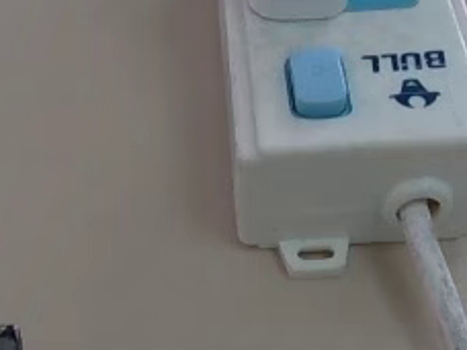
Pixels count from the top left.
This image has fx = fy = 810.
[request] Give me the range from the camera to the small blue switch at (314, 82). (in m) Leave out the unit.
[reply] 0.168
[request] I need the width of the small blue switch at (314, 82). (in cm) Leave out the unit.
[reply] 1.2
